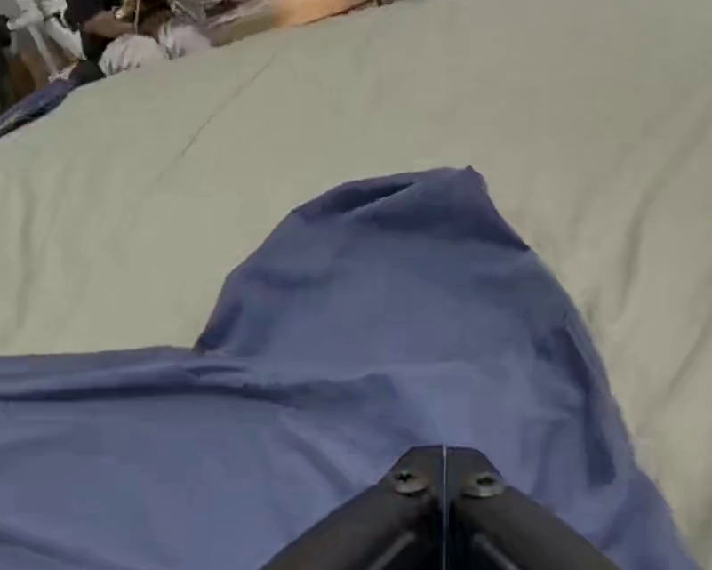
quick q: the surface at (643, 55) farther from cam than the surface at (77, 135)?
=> no
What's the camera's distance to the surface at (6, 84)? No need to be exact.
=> roughly 395 centimetres
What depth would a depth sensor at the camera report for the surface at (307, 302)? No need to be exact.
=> roughly 31 centimetres
